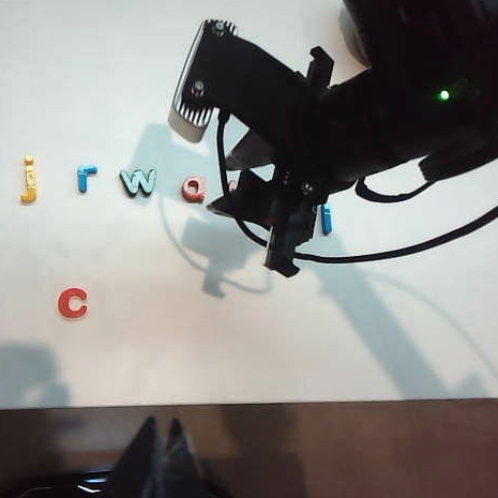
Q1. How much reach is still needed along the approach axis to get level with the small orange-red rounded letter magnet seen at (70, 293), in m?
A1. 0.263 m

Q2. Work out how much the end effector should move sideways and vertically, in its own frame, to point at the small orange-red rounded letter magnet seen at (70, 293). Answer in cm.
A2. left by 10.8 cm, then down by 15.1 cm

